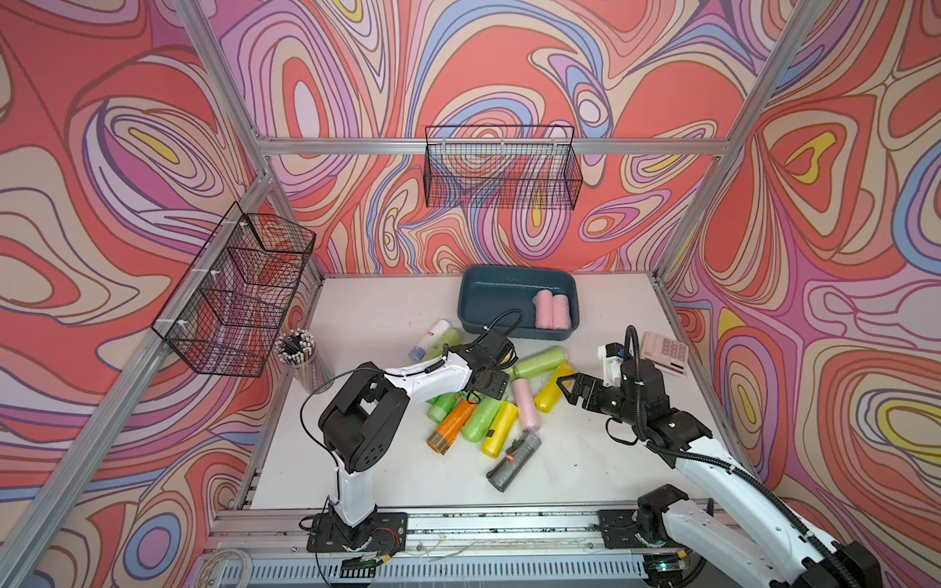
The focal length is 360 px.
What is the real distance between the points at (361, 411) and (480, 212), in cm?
73.8
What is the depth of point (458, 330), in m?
1.031
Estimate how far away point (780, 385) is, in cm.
78.3
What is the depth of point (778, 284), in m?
0.783
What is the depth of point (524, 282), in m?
1.181
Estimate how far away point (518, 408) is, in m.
0.888
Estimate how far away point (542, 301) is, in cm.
109.7
